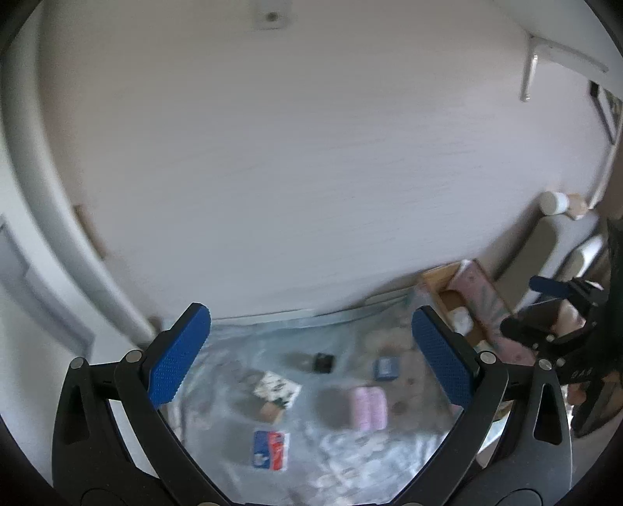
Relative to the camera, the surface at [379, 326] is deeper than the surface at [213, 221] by 172mm.
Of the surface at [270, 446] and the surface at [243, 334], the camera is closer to the surface at [270, 446].
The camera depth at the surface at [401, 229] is 341mm.
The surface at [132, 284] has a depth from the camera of 309mm.
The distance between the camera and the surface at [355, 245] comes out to 339mm.
